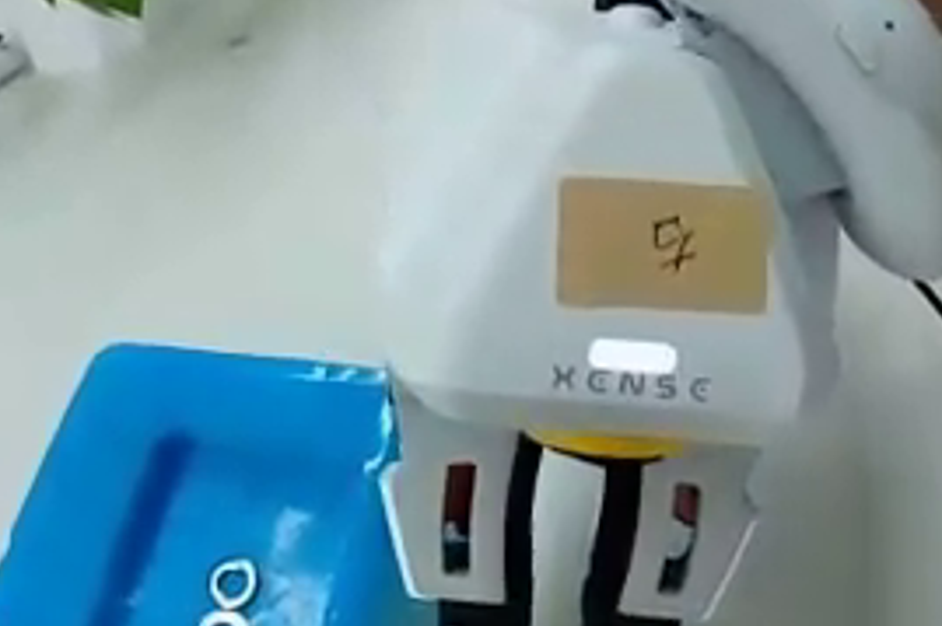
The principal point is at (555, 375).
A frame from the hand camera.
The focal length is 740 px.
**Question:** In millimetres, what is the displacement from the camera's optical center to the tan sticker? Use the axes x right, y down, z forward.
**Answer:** (10, -14, 87)

